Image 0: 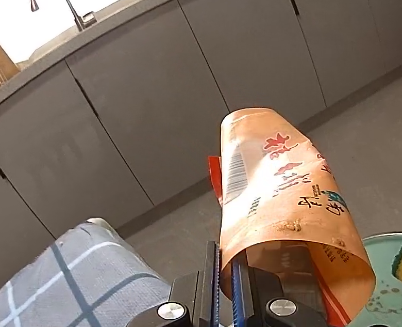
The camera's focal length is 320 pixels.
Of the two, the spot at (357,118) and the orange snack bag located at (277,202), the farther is the spot at (357,118).
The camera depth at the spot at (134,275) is 33 centimeters.
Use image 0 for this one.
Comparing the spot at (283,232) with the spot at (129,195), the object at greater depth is the spot at (129,195).
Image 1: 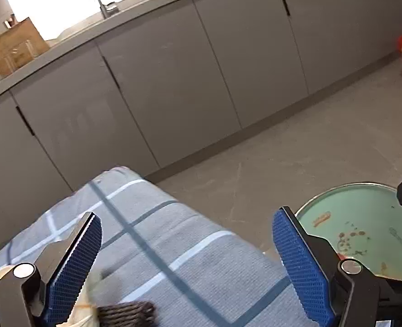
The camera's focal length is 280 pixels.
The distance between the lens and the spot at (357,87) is 136 centimeters.
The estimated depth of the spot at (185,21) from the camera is 102 centimeters.
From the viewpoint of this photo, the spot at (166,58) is 108 centimeters away.
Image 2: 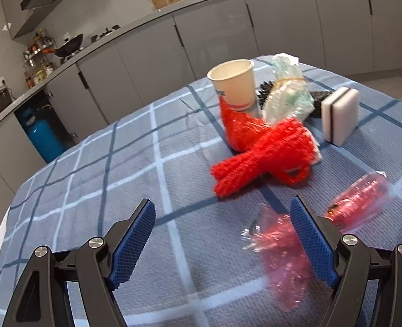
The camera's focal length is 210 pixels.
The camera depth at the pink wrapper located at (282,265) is 14 centimeters.
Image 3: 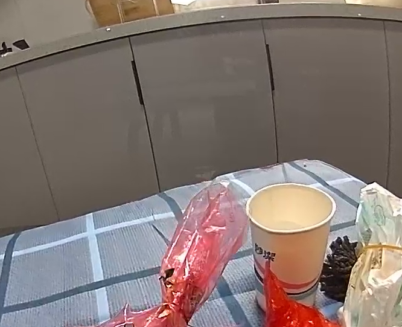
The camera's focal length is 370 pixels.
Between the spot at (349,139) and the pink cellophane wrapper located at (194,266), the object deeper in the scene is the spot at (349,139).
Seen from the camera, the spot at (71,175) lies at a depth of 133 centimeters.
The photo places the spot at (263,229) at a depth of 24 centimeters.
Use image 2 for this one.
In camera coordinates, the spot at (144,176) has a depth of 30 centimeters.
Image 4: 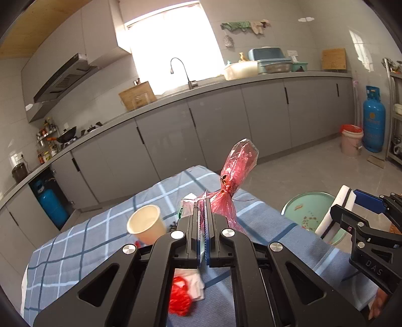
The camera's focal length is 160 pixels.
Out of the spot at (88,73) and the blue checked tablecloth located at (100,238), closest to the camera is the blue checked tablecloth located at (100,238).
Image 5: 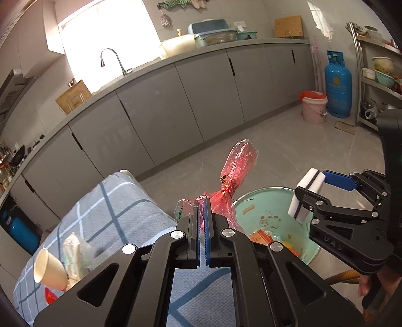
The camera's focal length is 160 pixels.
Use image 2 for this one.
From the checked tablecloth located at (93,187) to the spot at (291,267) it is 32 centimeters.
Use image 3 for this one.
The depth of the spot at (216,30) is 114 centimeters.
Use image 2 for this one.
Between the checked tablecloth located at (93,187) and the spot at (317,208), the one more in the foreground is the spot at (317,208).
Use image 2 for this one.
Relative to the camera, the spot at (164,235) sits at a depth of 21 centimeters.
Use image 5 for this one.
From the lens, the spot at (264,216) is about 39 centimeters away.
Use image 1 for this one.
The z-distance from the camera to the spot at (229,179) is 119 centimeters.
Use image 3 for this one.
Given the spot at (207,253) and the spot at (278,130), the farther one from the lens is the spot at (278,130).
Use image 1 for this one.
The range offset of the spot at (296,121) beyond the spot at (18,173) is 22 centimeters.
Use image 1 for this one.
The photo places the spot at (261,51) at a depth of 117 centimeters.
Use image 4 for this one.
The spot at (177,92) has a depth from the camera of 154 centimeters.
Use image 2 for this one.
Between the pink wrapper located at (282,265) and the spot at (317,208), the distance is 7 centimeters.
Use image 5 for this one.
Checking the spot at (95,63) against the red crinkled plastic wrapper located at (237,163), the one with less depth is the red crinkled plastic wrapper located at (237,163).
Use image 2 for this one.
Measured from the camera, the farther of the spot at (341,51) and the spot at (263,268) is the spot at (341,51).
